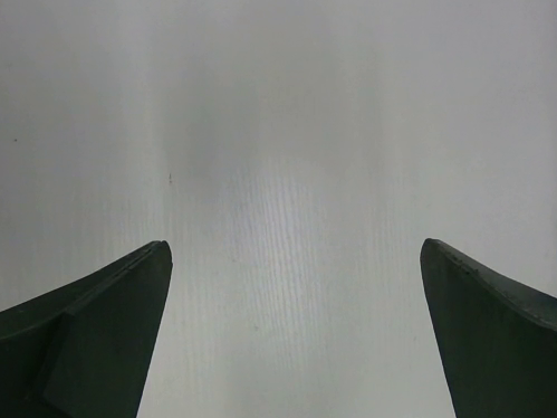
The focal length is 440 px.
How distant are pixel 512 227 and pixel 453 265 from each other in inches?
13.00

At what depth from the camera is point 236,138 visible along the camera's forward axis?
285 millimetres

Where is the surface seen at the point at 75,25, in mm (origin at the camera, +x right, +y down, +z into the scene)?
(-113, -102, 241)

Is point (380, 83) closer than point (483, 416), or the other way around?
point (483, 416)

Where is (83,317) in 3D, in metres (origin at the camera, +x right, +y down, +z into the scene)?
(-0.040, 0.022, 0.091)

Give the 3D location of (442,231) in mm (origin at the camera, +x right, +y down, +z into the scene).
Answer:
(138, 19, 362)

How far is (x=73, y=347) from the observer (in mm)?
88

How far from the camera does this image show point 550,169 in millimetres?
416

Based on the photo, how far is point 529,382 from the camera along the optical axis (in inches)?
3.13

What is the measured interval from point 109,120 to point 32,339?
0.200 metres

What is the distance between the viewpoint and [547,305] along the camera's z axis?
0.086 metres

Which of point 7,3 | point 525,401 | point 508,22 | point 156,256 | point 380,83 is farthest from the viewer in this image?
point 508,22

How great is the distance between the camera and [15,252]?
235mm

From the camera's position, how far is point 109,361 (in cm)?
10.5

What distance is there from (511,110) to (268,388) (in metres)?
0.319

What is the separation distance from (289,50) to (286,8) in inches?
1.13

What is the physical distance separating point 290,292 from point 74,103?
0.183m

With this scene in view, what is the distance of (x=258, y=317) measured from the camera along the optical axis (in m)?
0.302

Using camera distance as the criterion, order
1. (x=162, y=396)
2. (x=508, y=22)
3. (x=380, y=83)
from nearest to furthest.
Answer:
(x=162, y=396) < (x=380, y=83) < (x=508, y=22)

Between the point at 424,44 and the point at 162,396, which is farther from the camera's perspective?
the point at 424,44

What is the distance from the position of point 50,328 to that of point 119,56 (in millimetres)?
211

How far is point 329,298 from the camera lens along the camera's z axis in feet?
1.065
